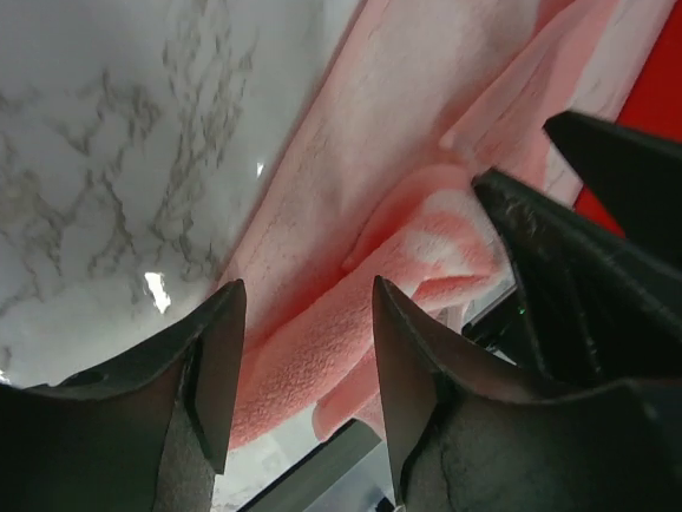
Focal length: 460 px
Looking down the gripper's axis, the fingertips are behind the pink towel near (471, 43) by 81mm.
